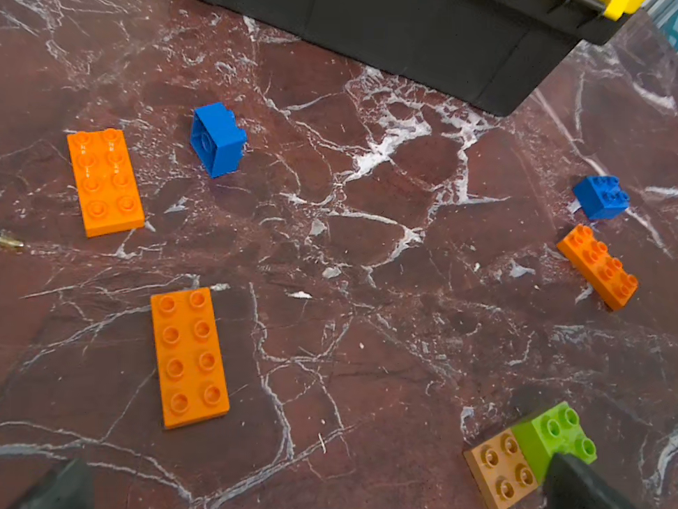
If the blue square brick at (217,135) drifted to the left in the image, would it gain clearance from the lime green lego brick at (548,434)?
yes
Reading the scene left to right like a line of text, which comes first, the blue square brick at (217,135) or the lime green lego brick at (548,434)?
the blue square brick
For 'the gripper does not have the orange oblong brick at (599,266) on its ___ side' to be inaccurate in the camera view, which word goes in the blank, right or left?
right
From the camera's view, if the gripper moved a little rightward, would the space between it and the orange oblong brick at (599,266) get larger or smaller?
smaller
